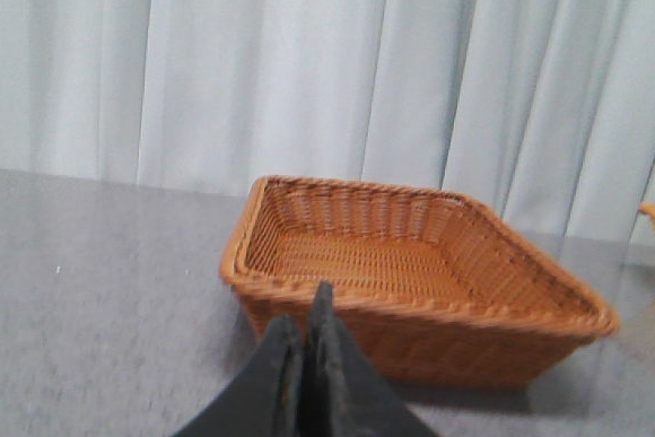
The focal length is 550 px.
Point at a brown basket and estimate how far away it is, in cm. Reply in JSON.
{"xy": [439, 289], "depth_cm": 48.8}
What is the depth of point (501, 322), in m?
0.305
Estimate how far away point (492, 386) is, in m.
0.356
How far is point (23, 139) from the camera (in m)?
0.767
